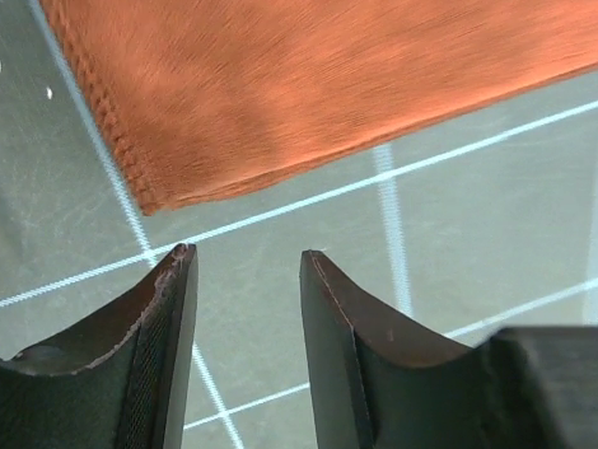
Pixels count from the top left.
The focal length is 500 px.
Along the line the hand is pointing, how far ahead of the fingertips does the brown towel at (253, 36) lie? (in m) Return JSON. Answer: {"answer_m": 0.059}
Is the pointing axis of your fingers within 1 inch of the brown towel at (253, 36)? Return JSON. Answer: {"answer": false}
